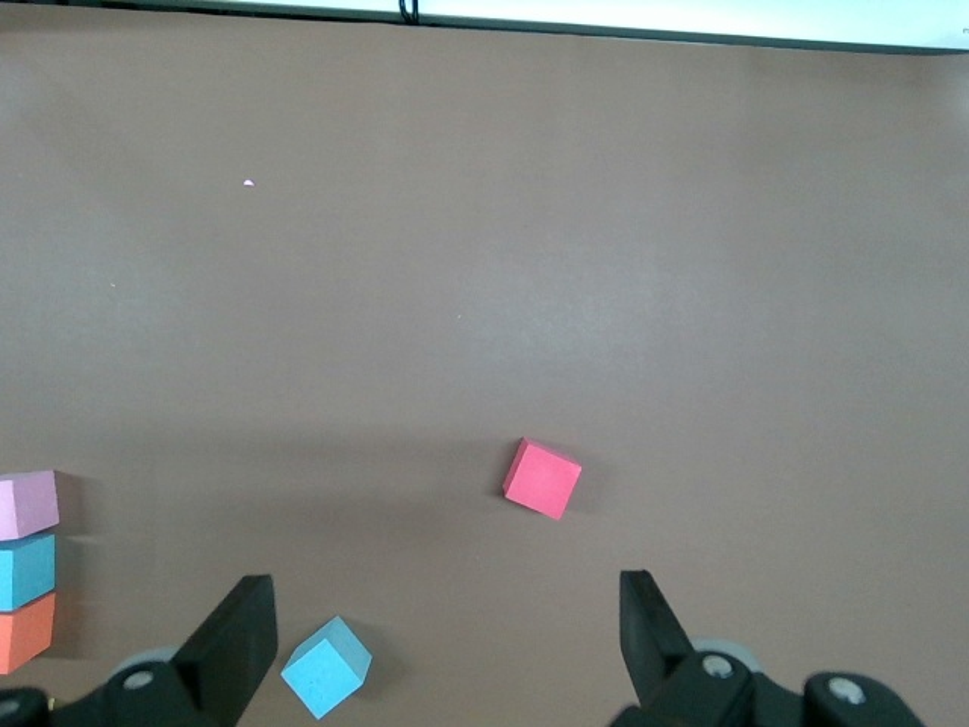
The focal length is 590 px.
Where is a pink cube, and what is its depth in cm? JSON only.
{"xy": [542, 476], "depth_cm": 58.5}
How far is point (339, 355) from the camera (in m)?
0.643
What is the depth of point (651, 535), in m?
0.645
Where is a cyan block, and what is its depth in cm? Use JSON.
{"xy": [327, 667], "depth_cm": 58.2}
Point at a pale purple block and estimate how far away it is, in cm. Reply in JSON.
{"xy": [28, 492], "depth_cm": 59.9}
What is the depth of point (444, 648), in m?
0.644
